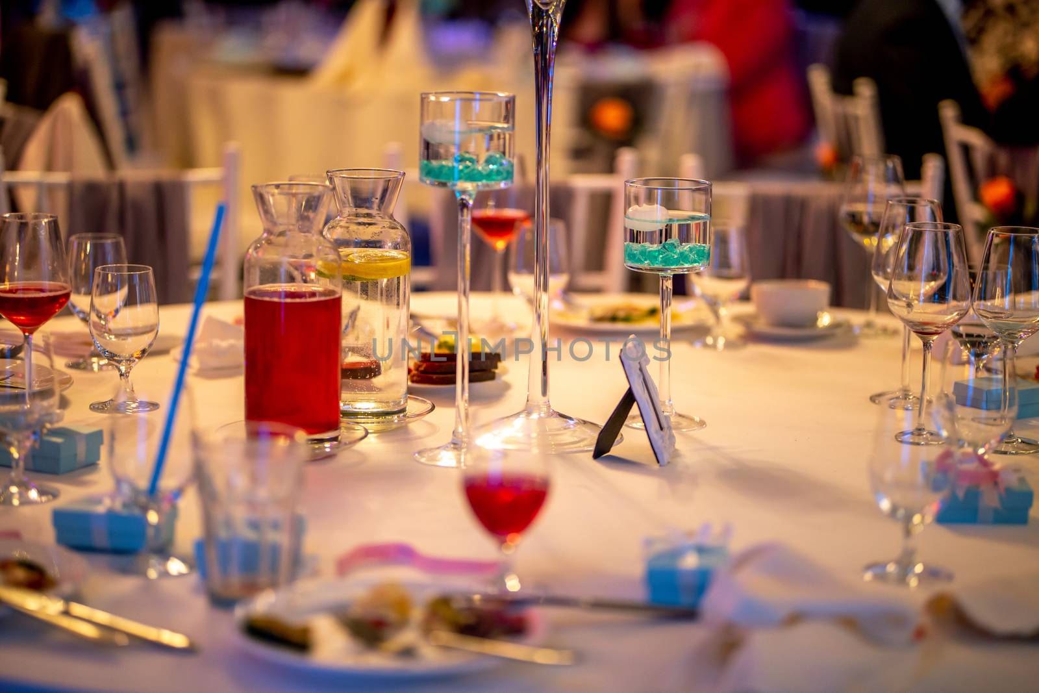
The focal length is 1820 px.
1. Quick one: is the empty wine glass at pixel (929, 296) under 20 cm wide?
Yes
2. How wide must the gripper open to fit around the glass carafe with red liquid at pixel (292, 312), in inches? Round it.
3 in
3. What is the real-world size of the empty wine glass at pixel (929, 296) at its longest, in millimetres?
218 mm
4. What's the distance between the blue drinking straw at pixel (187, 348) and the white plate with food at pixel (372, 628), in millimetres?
329 mm
